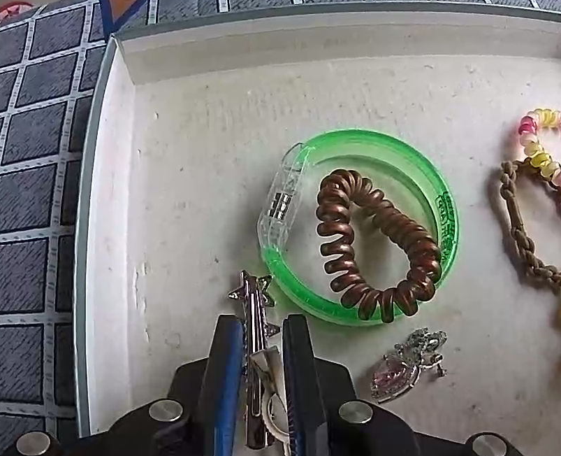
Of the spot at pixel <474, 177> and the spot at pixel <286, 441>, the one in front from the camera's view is the spot at pixel <286, 441>.
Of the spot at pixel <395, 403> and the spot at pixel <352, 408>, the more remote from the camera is the spot at pixel <395, 403>.
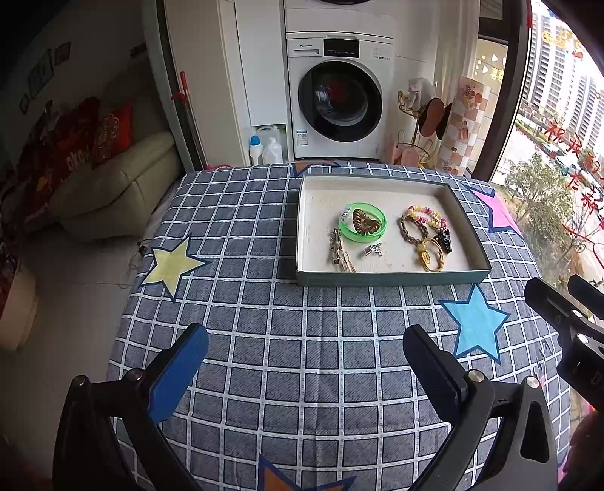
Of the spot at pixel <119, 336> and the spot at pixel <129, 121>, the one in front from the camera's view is the spot at pixel <119, 336>.
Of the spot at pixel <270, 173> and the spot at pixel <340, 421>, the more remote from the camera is the spot at pixel <270, 173>.
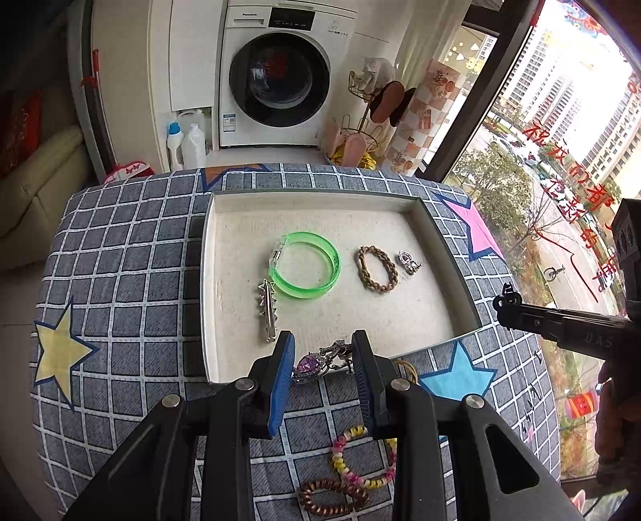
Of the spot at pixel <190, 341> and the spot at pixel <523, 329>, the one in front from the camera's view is the spot at pixel <523, 329>.
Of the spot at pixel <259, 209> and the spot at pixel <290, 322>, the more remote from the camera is the spot at pixel <259, 209>.
